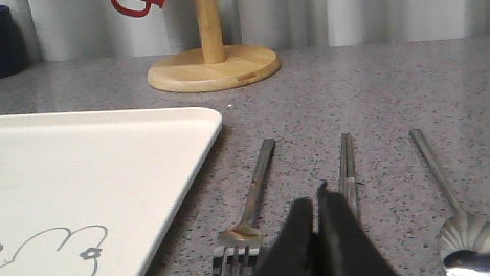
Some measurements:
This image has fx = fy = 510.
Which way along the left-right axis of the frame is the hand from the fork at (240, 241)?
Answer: right
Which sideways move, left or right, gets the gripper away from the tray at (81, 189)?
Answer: right
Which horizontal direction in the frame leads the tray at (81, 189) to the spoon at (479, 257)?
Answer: right
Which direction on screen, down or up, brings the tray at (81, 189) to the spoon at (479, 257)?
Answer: down
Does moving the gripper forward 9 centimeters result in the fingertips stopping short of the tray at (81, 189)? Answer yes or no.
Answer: yes
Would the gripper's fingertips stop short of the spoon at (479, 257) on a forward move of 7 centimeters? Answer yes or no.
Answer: yes
